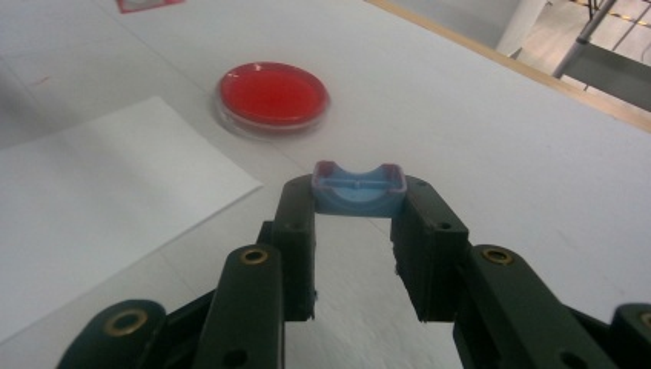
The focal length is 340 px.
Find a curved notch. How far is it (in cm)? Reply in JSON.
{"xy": [356, 188], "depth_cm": 8.3}
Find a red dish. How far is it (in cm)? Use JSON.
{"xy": [272, 93], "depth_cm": 23.5}
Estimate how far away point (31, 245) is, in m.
0.14
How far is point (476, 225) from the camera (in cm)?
19.7
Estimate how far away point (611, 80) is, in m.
1.31
